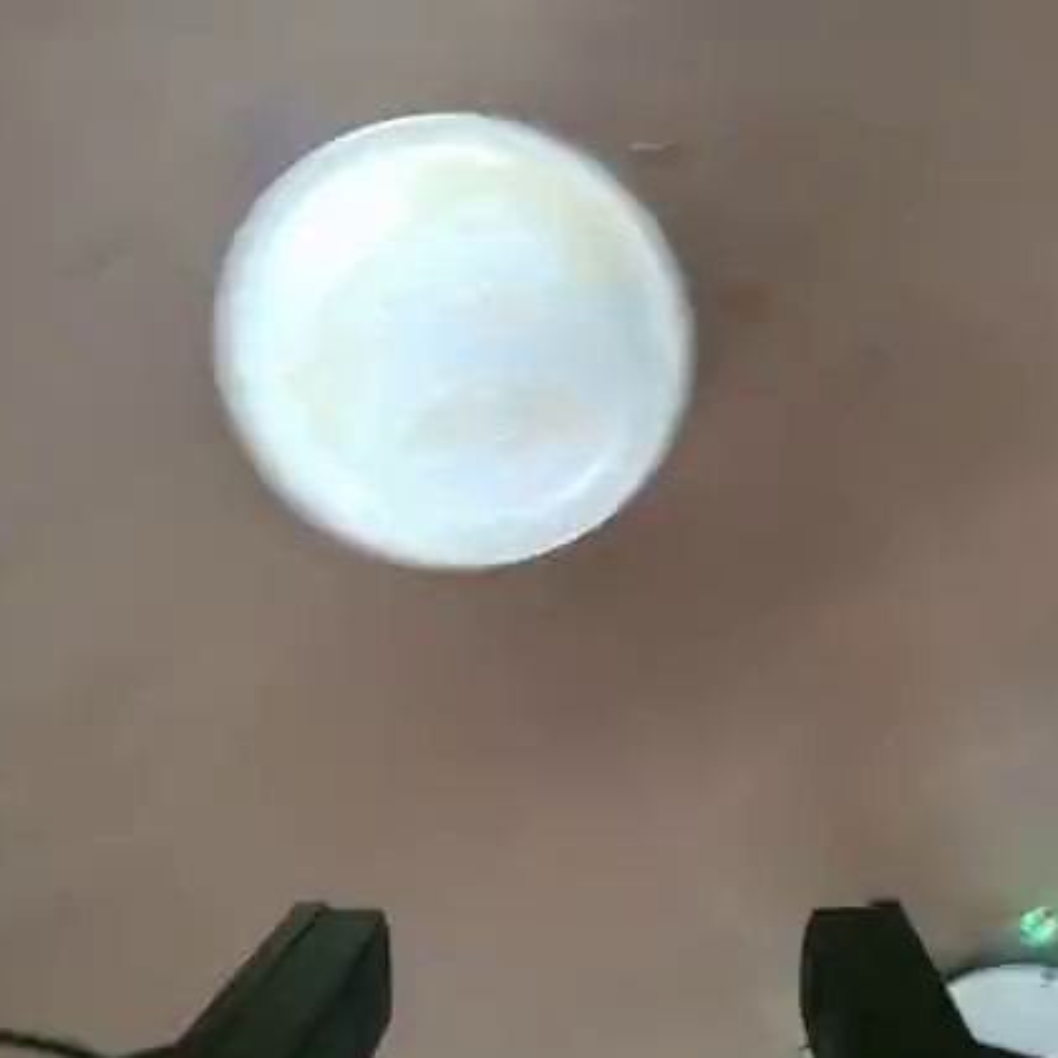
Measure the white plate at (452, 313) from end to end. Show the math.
Physical size ≈ 18.9 cm
Opposite edges: (215, 341), (691, 341)
Apparent size = 691 - 215 = 476 px
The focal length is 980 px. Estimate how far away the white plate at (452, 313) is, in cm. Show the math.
Depth = focal length · physical size / apparent size = 980 · 18.9 / 476 = 38.9 cm
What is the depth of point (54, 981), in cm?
54.7
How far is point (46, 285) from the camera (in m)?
0.376
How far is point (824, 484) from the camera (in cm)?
47.2
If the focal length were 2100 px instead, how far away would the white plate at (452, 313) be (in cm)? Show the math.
Depth = focal length · physical size / apparent size = 2100 · 18.9 / 476 = 83.4 cm
